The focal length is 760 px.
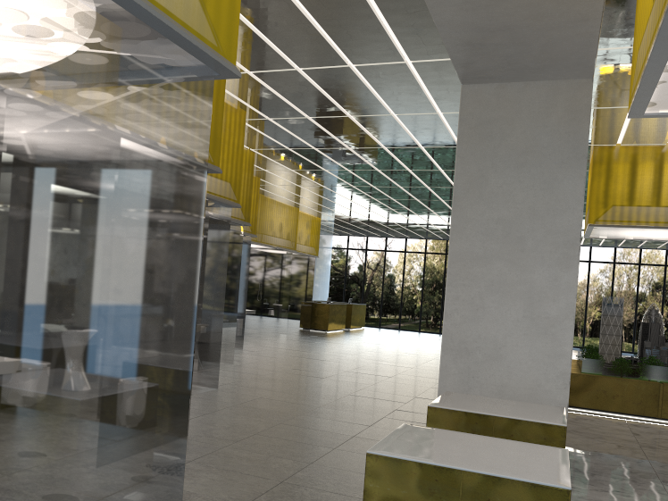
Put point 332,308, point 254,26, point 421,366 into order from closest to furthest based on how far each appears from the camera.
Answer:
1. point 254,26
2. point 421,366
3. point 332,308

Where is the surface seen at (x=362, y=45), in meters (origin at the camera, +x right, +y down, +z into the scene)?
(0.38, -3.00, 11.84)

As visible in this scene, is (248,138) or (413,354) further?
(413,354)

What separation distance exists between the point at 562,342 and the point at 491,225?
1805 millimetres

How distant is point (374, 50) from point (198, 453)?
6474 mm

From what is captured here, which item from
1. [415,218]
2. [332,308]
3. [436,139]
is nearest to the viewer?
[436,139]

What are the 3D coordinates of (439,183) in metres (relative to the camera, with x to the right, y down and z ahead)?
(3.19, -2.10, 26.05)

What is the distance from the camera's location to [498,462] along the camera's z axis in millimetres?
5977

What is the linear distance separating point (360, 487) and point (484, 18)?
5.45m

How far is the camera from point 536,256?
11.5 meters

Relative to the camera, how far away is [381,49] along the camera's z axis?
12.0m

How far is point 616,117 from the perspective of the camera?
53.2ft

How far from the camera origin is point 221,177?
1521 centimetres

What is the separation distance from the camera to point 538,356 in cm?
1141

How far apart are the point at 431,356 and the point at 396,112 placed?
16803 millimetres

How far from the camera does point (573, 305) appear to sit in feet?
37.3

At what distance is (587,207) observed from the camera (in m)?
21.0

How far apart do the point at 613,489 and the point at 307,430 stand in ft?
13.6

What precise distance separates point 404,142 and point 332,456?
10193 millimetres

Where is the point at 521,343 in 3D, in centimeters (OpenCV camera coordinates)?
(245, 128, 1147)

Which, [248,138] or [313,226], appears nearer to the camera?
[248,138]

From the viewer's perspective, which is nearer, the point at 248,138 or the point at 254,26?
the point at 254,26

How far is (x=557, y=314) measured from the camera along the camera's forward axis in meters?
11.4
